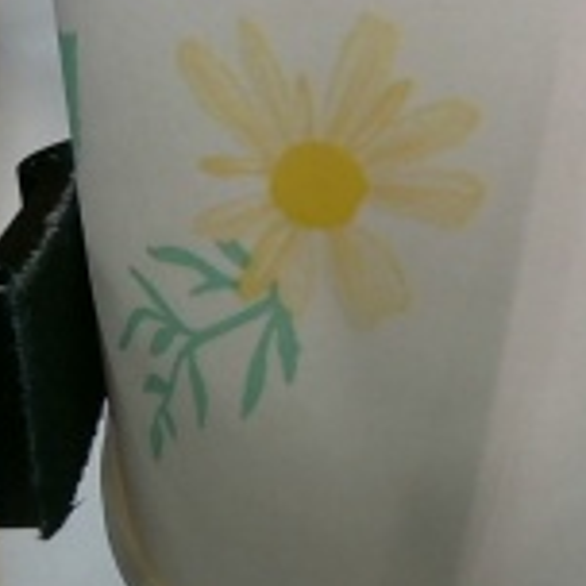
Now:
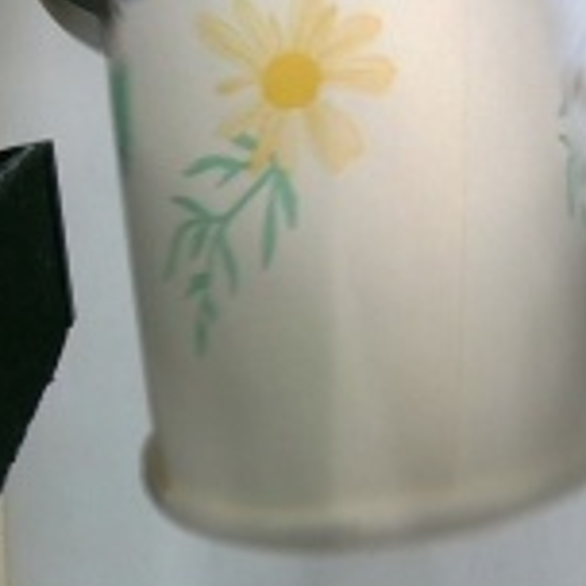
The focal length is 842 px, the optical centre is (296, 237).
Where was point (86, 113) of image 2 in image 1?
hidden
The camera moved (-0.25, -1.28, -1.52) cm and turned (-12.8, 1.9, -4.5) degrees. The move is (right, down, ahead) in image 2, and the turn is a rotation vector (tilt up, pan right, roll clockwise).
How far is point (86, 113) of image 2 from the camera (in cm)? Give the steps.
Match in image 1: hidden, so can't triangulate
Depth by eye ≈ 24.6 cm
